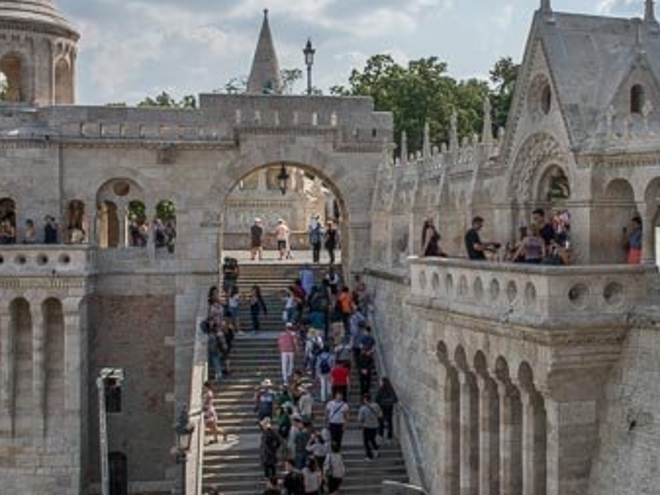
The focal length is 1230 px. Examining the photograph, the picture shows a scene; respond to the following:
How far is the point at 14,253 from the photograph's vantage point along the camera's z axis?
31285 millimetres

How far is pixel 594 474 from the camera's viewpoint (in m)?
17.7

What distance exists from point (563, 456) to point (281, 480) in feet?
30.3

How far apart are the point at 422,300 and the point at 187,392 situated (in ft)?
43.0

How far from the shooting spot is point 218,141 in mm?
36483

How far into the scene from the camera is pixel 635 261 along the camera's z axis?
63.0 ft

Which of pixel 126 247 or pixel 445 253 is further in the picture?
pixel 126 247

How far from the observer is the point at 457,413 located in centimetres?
2147

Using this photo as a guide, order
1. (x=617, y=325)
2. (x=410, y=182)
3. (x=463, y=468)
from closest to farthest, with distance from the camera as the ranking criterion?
(x=617, y=325) → (x=463, y=468) → (x=410, y=182)

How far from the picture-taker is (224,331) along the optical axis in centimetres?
3197

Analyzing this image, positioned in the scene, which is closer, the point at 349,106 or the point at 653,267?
the point at 653,267

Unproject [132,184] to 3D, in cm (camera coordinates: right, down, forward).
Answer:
(-585, -188, 3774)

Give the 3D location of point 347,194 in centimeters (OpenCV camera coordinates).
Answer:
(56, -162, 3769)

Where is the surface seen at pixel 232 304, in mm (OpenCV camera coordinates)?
(-2694, 1589, 34968)

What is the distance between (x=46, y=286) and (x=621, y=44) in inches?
662

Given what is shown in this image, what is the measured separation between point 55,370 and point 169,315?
12.2ft

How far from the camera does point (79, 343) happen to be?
31.9m

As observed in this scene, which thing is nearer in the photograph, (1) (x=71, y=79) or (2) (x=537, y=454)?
(2) (x=537, y=454)

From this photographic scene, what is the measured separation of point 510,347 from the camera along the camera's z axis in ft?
61.4

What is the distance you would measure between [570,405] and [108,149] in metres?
21.5

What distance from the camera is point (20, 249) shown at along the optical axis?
3127cm

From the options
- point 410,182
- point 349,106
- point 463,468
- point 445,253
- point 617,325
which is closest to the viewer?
point 617,325

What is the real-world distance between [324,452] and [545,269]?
966cm
